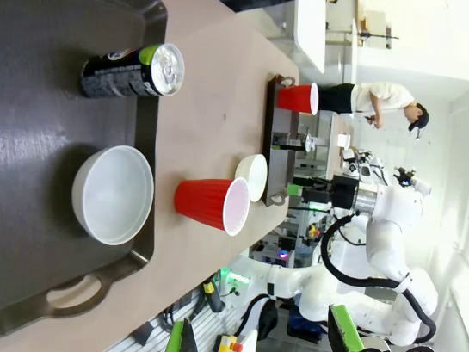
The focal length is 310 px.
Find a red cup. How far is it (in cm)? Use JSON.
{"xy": [298, 98], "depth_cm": 89.8}
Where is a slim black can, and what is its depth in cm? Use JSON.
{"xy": [132, 71], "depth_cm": 25.9}
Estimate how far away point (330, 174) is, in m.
2.371
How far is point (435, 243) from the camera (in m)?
4.352
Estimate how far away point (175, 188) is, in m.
0.527
